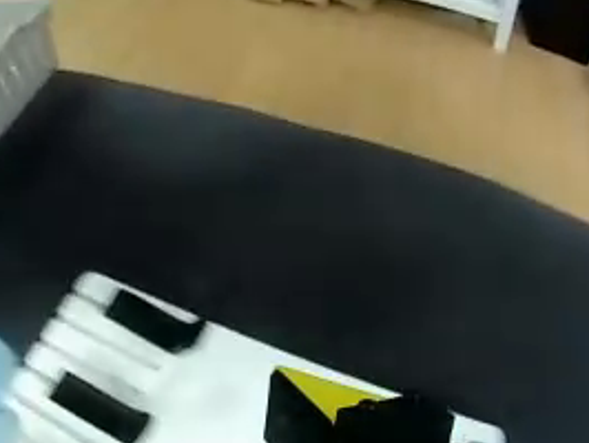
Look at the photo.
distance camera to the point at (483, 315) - 30.0 centimeters
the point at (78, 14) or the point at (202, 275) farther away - the point at (78, 14)
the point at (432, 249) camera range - 32.6 centimeters
